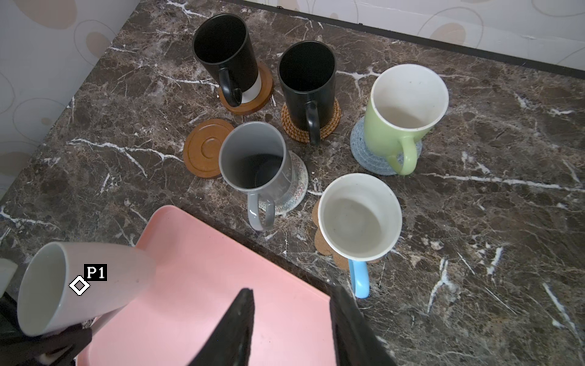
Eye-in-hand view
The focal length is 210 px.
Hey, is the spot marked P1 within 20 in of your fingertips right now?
Yes
